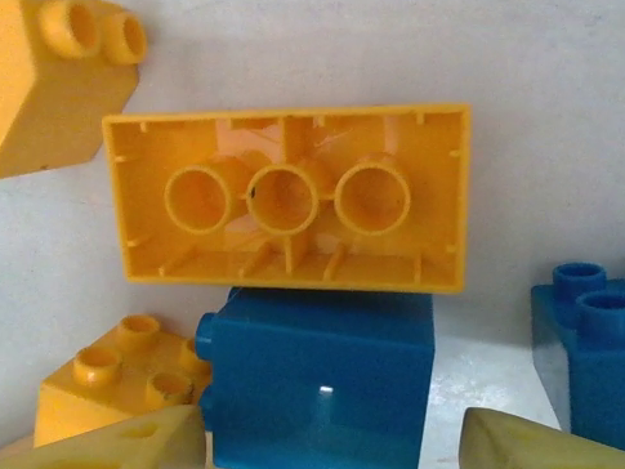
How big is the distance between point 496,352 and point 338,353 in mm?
46

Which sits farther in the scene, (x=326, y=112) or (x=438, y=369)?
(x=438, y=369)

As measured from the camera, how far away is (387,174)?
0.087 metres

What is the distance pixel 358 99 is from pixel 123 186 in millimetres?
49

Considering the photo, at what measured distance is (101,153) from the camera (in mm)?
118

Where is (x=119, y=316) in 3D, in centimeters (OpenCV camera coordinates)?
(-4.9, 2.1, 12.9)

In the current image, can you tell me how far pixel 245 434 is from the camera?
9.2 cm

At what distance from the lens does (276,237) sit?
0.314 feet

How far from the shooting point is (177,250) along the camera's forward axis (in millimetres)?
99

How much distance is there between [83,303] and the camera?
0.427ft

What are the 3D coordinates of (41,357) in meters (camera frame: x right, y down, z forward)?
(-0.073, 0.033, 0.137)

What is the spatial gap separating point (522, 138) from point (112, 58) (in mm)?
81

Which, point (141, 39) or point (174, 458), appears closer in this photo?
point (174, 458)

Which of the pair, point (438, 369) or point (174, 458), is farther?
point (438, 369)

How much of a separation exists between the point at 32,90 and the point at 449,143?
2.70 inches

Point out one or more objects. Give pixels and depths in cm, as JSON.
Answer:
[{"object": "yellow oblong lego", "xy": [290, 200], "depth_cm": 9.5}, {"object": "blue lego", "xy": [316, 387], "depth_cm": 8.7}]

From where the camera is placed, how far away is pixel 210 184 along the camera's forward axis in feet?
0.318

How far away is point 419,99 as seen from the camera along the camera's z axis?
10.1 centimetres
